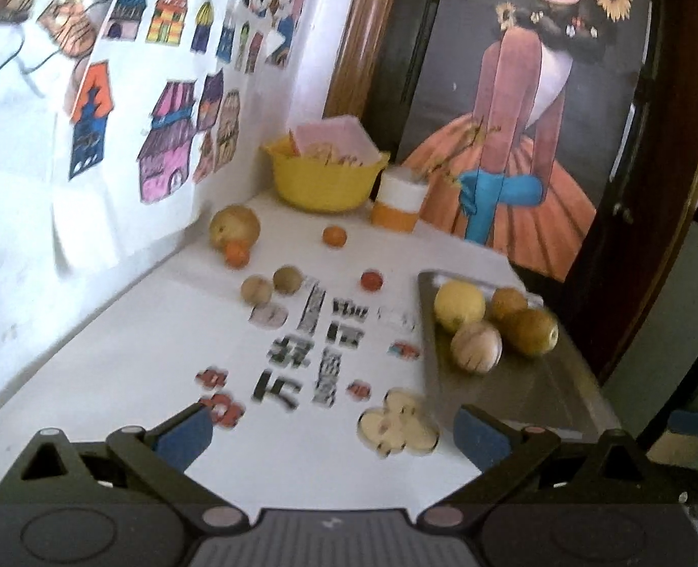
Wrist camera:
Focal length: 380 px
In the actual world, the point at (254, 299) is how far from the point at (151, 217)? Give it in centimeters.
12.0 cm.
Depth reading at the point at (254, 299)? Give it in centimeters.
32.8 cm.
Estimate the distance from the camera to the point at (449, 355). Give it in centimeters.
34.7 cm.
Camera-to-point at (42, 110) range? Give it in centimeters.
14.6 cm.
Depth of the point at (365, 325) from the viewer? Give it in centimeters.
35.7 cm.
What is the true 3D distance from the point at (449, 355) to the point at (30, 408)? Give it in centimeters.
34.6 cm.
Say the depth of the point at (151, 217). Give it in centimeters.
29.9 cm.
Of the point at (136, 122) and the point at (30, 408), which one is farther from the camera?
The point at (136, 122).
